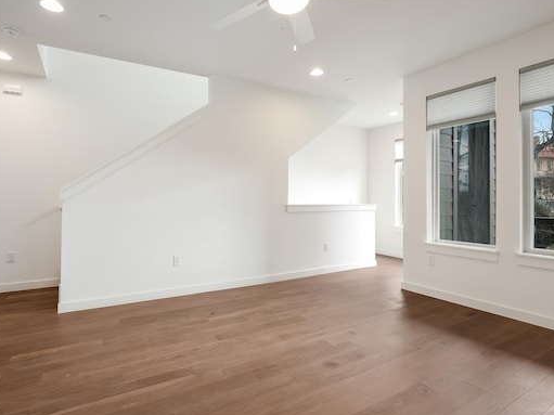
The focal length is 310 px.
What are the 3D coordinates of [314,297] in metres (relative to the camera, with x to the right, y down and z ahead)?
(0.45, 1.09, 3.80)

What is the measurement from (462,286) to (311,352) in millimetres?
2164

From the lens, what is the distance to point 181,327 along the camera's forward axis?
283cm

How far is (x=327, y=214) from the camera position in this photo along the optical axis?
5.03 meters

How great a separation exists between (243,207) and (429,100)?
2673 millimetres

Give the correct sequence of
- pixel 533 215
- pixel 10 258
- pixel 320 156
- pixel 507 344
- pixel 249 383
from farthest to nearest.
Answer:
1. pixel 320 156
2. pixel 10 258
3. pixel 533 215
4. pixel 507 344
5. pixel 249 383

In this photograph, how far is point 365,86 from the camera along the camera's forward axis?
443 cm

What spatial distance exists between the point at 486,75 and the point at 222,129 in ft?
9.73

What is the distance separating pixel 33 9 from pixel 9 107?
1.84 meters

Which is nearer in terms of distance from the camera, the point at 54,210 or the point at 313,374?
the point at 313,374

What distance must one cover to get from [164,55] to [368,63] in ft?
7.54

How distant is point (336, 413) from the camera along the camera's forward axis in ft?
5.70

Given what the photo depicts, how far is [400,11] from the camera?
266 centimetres

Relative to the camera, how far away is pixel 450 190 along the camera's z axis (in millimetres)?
3933

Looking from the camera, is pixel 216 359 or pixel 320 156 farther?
pixel 320 156

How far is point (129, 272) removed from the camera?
346cm

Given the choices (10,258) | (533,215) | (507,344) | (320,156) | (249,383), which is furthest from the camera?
(320,156)

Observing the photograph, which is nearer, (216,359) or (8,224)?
(216,359)

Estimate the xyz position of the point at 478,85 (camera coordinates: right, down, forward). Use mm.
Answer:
(2140, -1305, 3474)

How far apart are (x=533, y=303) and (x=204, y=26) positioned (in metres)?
3.99

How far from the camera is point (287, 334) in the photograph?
2.74 m

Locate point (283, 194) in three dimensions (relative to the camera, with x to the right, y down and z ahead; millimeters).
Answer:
(84, -187, 4567)

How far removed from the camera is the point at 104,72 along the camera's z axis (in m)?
4.29
